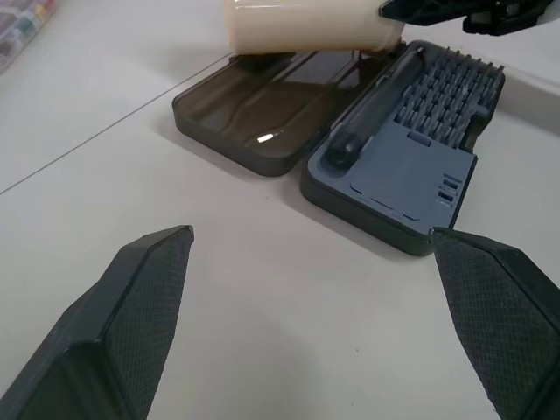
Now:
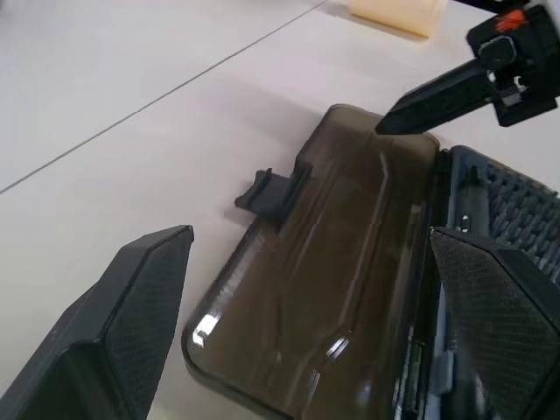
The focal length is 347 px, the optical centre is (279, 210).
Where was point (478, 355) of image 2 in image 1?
on the gripper
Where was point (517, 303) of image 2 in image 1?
on the gripper
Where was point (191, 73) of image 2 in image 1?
hidden
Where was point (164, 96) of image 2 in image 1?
hidden
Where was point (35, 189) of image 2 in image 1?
[130, 125]
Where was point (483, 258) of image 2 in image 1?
on the gripper
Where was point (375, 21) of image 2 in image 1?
out of view
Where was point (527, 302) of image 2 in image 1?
on the gripper
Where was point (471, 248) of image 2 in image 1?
on the gripper
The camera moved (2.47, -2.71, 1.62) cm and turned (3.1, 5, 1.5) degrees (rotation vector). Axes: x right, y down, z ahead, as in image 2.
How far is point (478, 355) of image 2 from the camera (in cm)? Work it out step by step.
In image 1: it moves with the camera, so can't triangulate
Depth by eye: about 7.6 cm
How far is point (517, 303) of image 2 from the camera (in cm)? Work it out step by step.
In image 1: it moves with the camera, so can't triangulate
Depth by eye: about 6.5 cm
